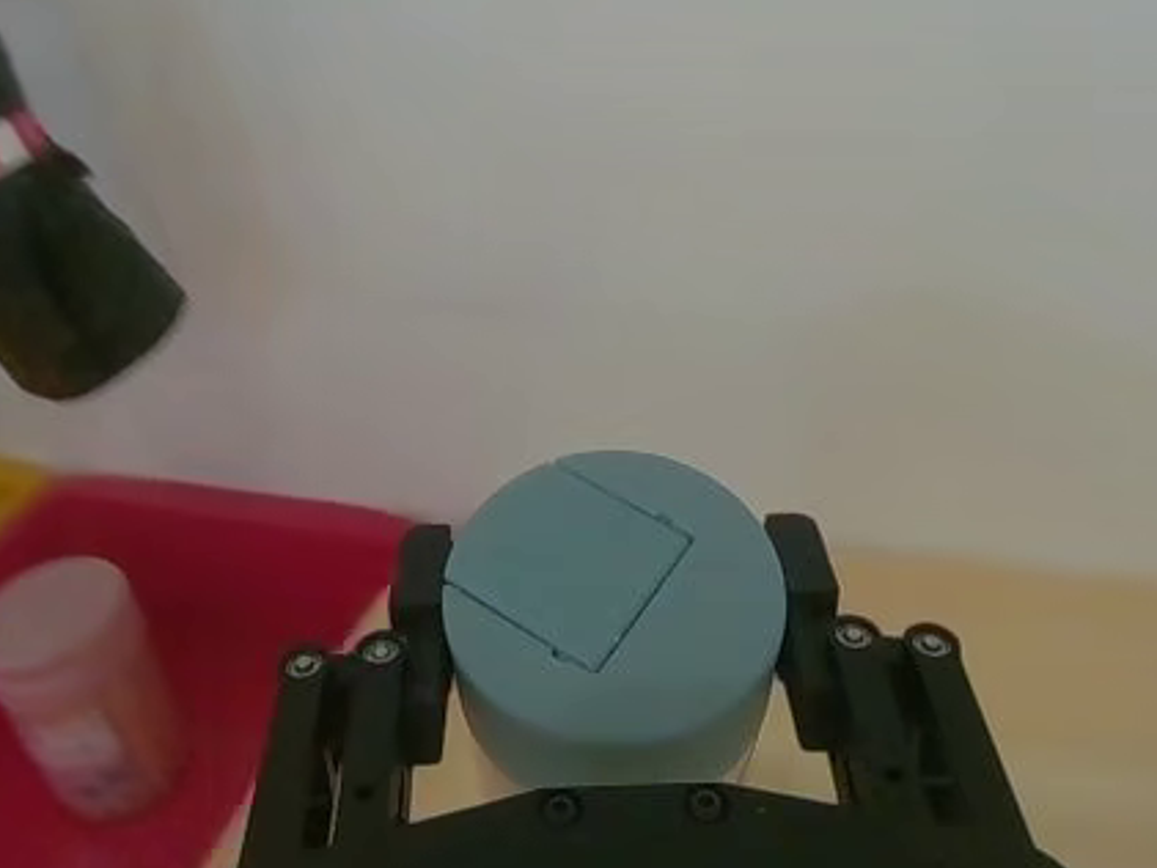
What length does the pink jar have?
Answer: ~8.9 cm.
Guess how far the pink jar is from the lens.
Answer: ~33.8 cm.
